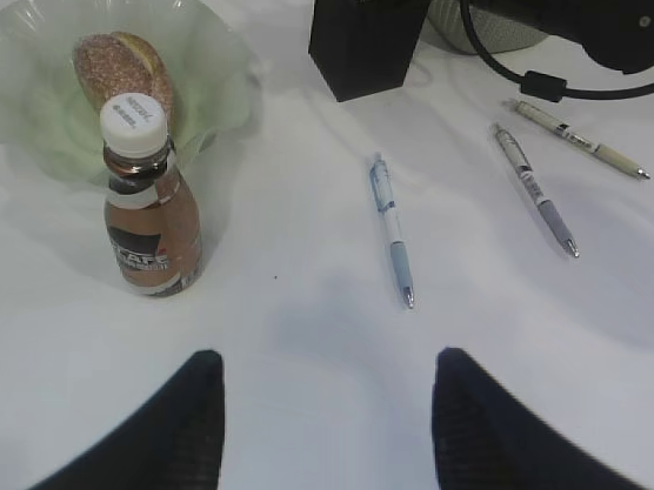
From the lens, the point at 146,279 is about 15.2 inches away.
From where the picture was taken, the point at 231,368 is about 15.7 inches away.
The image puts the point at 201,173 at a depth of 18.9 inches.
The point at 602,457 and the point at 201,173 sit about 14.4 inches from each other.
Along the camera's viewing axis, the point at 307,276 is 17.5 inches out.
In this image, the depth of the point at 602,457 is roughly 16.0 inches.
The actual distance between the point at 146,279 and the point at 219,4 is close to 13.2 inches.
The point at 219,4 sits 23.2 inches from the camera.
